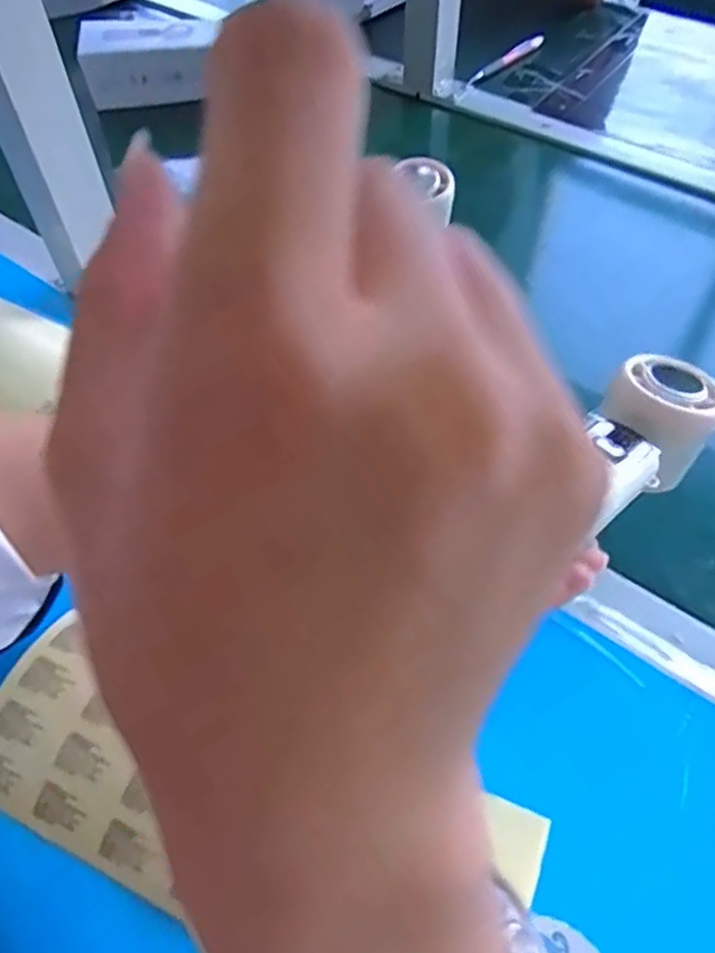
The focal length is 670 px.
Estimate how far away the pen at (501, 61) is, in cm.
75.8
